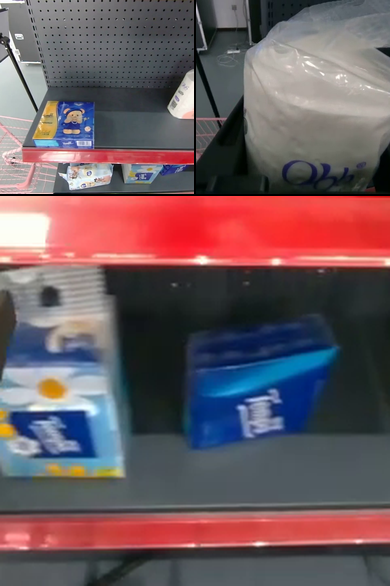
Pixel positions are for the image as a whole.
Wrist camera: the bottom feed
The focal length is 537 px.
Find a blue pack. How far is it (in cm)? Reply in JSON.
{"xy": [260, 382], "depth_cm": 54.2}
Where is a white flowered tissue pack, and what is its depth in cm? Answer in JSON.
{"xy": [54, 416], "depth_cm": 50.5}
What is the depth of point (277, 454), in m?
0.623
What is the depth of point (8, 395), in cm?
48.0
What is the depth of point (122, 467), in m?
0.579
